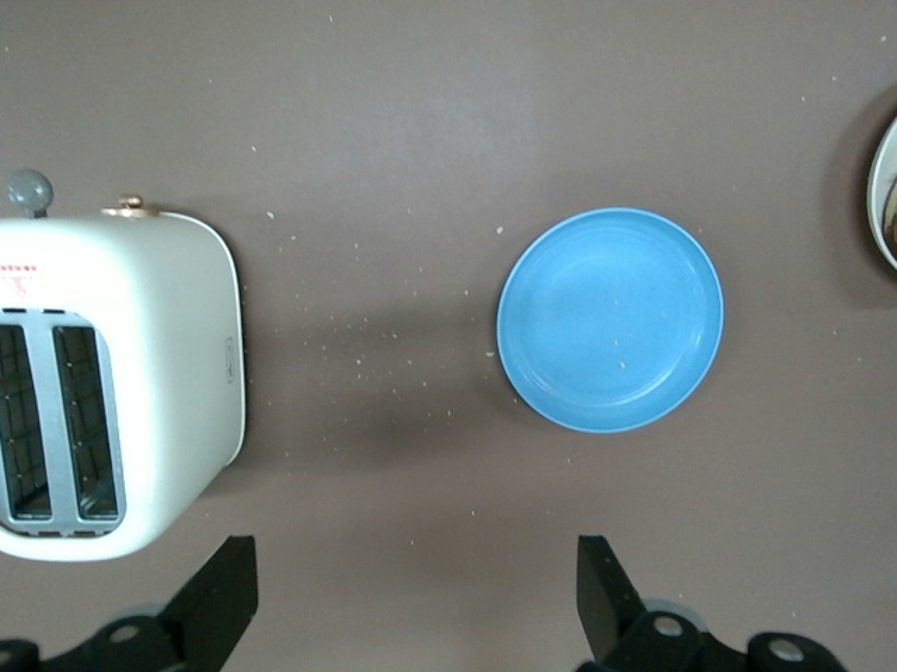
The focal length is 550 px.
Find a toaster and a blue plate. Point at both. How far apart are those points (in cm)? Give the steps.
Toaster: at (122, 391), depth ≈ 32.4 cm
Blue plate: at (611, 304), depth ≈ 48.4 cm
Difference across the image ≈ 34.6 cm
Depth difference = 48.4 - 32.4 = 16.0 cm
Distance = √(difference across the image² + depth difference²) = √(34.6² + 16.0²) = 38.1 cm
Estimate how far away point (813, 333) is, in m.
0.502
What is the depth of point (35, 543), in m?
0.345
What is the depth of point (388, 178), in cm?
45.9
